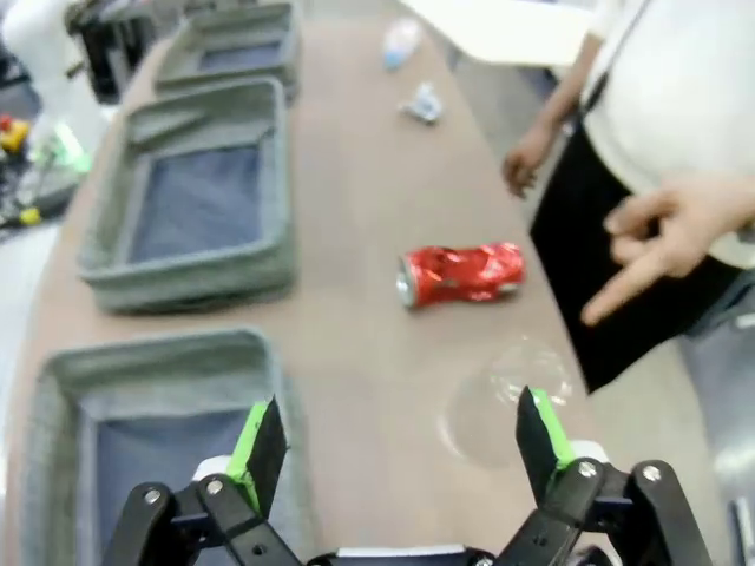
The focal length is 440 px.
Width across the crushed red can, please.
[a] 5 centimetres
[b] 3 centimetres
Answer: [a] 5 centimetres
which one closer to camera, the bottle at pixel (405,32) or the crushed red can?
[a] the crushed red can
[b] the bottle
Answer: [a] the crushed red can
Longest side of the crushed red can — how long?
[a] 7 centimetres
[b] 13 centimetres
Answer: [b] 13 centimetres
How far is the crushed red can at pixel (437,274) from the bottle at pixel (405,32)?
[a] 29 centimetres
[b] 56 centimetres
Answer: [b] 56 centimetres
